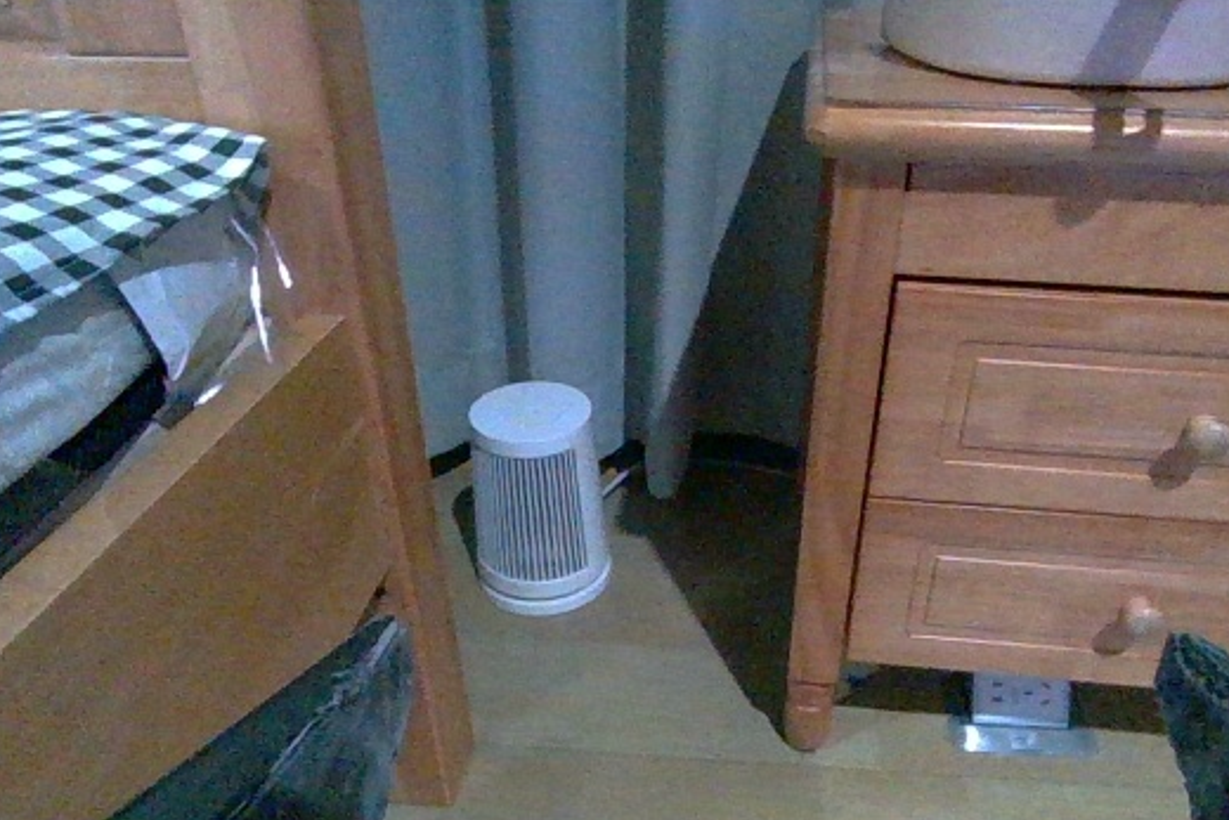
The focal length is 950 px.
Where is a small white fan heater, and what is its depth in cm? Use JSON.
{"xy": [537, 499], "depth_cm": 84.5}
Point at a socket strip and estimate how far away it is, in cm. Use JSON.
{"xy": [1022, 705], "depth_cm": 78.3}
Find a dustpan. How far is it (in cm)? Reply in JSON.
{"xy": [1081, 12], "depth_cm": 48.6}
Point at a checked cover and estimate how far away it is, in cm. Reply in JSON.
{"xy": [74, 192], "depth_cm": 34.5}
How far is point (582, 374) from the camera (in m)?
0.939
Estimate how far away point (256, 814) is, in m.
0.073
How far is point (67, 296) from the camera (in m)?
0.338
